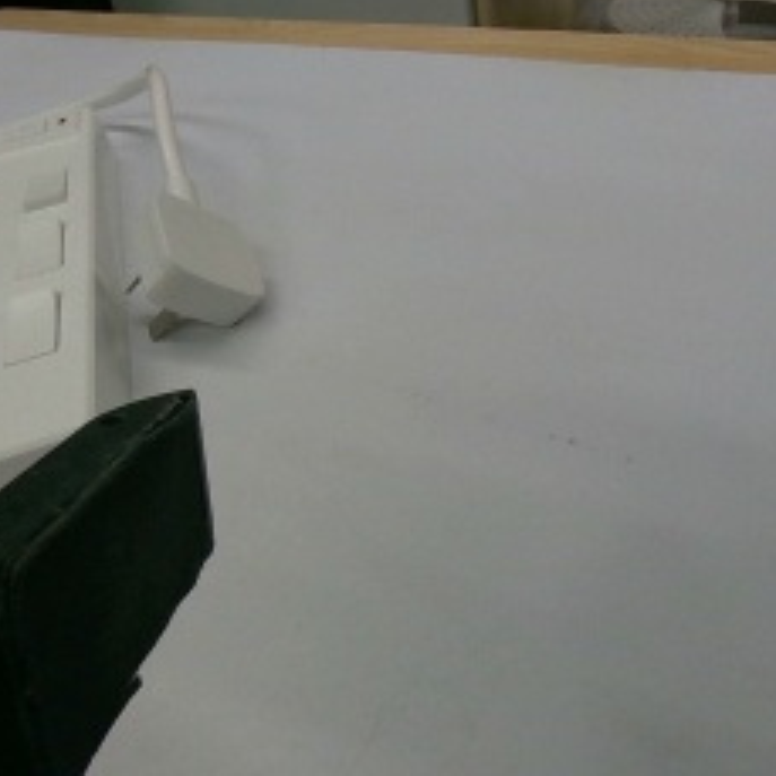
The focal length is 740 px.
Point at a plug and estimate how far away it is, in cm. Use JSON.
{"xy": [205, 279], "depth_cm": 21.6}
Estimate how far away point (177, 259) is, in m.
0.211
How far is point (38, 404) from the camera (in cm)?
18.2
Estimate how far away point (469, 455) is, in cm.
19.0
